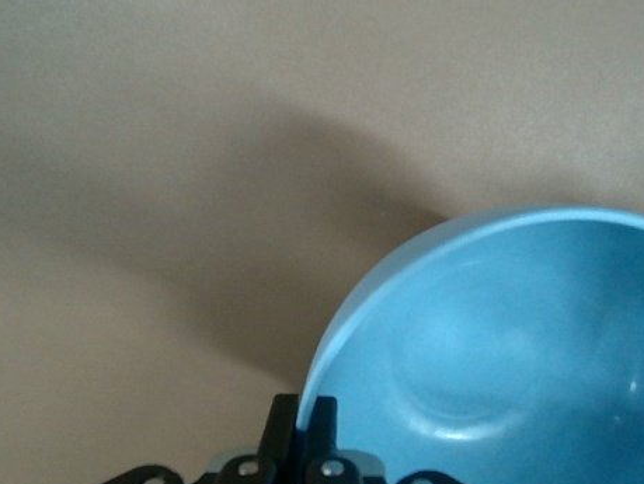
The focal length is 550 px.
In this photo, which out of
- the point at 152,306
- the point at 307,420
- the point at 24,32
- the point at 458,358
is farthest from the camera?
the point at 152,306

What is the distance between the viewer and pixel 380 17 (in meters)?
0.247

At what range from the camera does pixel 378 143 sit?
0.263 meters

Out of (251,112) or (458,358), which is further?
(251,112)

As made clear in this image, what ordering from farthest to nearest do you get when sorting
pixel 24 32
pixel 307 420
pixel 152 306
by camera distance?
1. pixel 152 306
2. pixel 24 32
3. pixel 307 420

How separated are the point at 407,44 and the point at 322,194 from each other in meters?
0.081

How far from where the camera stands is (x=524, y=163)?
26.6 centimetres

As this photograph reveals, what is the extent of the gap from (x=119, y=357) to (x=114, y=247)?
61 millimetres

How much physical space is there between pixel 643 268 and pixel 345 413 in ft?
0.329

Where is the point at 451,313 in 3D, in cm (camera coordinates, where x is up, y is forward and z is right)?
(-2.4, 18.5, 4.4)

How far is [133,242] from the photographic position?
27.4 centimetres

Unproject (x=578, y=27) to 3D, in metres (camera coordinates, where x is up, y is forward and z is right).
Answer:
(0.101, 0.249, 0.120)

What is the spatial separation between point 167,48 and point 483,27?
0.146 metres

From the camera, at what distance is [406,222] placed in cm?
27.4

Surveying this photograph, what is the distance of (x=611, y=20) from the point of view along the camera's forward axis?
0.816 feet

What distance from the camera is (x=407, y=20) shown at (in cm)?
24.8

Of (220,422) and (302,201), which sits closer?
(302,201)

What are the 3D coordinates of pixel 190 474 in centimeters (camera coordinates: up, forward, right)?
(-13.3, 31.1, -7.5)

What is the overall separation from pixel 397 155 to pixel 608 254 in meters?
0.126

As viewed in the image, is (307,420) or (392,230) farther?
(392,230)

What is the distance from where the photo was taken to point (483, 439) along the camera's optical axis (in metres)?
0.191

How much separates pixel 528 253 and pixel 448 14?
0.133 metres

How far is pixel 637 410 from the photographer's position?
169 mm
